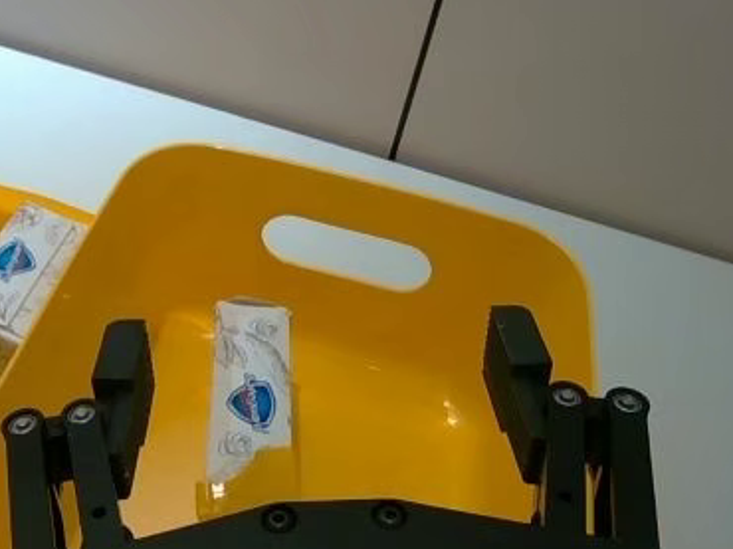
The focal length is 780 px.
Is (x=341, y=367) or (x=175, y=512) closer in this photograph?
(x=175, y=512)

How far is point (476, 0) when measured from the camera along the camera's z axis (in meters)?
0.455

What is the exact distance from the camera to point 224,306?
0.963 feet

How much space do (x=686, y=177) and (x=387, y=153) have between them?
19.2 centimetres

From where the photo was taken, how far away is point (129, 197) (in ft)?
1.029

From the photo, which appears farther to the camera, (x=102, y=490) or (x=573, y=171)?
(x=573, y=171)

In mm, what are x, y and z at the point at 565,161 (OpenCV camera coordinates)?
(128, -74, 519)

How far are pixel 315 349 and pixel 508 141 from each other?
20.7cm

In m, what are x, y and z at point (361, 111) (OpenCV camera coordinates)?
(-0.004, -0.111, 0.532)

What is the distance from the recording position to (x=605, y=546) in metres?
0.116

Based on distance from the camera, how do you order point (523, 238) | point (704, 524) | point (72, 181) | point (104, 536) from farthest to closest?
1. point (72, 181)
2. point (704, 524)
3. point (523, 238)
4. point (104, 536)

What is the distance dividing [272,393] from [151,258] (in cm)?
11.7

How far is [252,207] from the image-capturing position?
0.345 meters

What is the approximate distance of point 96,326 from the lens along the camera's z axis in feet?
1.000

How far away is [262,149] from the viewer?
20.97 inches

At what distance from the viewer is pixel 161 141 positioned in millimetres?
519

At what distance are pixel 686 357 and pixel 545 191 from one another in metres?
0.144

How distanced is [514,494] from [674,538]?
9.4 cm

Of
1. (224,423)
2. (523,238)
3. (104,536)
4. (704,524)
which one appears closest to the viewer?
(104,536)

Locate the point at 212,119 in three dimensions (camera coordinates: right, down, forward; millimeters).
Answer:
(-109, -109, 542)

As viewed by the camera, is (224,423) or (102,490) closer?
(102,490)

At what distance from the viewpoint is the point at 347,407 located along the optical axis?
1.283ft

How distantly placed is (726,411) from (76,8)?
48.6 cm
